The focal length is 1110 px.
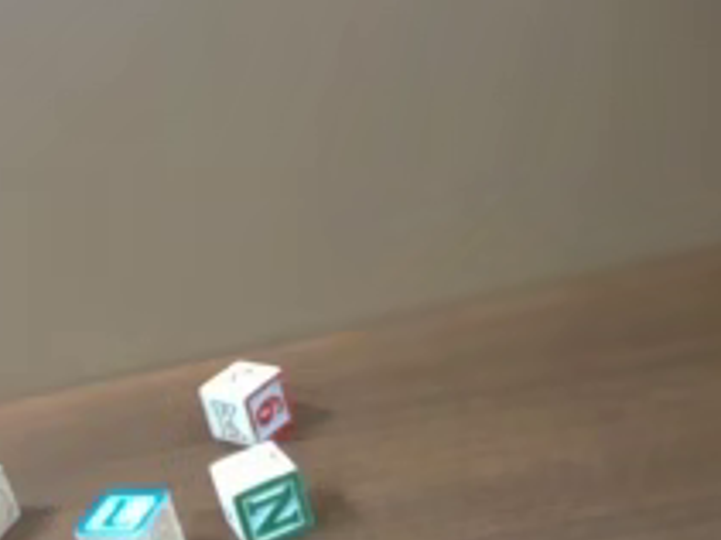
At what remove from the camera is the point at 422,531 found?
1.435 ft

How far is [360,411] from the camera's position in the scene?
542 millimetres

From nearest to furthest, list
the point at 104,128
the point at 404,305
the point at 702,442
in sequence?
the point at 702,442
the point at 104,128
the point at 404,305

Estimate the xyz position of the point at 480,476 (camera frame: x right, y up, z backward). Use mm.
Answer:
(51, -88, -466)

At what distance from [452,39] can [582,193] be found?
11.4cm

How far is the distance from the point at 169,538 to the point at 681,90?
14.35 inches

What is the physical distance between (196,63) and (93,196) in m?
0.095

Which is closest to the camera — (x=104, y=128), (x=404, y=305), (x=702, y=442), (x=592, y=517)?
(x=592, y=517)

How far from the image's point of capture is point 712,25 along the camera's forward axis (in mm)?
595

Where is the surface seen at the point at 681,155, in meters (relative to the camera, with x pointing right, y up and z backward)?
(0.179, 0.063, -0.620)

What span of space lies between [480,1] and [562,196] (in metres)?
0.118

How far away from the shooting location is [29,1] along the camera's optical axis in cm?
57.9

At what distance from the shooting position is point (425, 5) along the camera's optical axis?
0.586 m

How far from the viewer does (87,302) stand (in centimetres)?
64.0

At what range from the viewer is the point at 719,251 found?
0.627 m

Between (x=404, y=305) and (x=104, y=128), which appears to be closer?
(x=104, y=128)

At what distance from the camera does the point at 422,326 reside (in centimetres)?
62.1

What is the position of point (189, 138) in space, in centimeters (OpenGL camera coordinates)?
(-9.2, 7.1, -60.8)

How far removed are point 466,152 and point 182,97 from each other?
0.156 m

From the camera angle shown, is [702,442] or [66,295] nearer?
[702,442]

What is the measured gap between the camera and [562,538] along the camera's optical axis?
41.3 cm

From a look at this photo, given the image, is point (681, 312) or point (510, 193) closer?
point (681, 312)

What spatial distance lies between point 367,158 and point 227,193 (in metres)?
0.080
